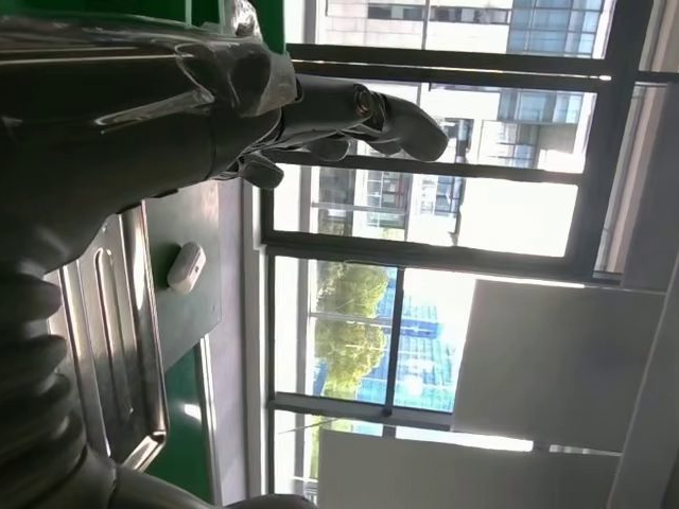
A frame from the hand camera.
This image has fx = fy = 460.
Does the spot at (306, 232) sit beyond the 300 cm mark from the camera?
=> No.
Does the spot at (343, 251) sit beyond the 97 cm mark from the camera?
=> Yes.
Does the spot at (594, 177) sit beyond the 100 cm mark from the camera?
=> Yes.
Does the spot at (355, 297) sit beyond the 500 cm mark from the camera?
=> No.
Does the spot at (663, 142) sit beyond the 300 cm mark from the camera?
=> No.
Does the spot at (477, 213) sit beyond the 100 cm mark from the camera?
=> Yes.
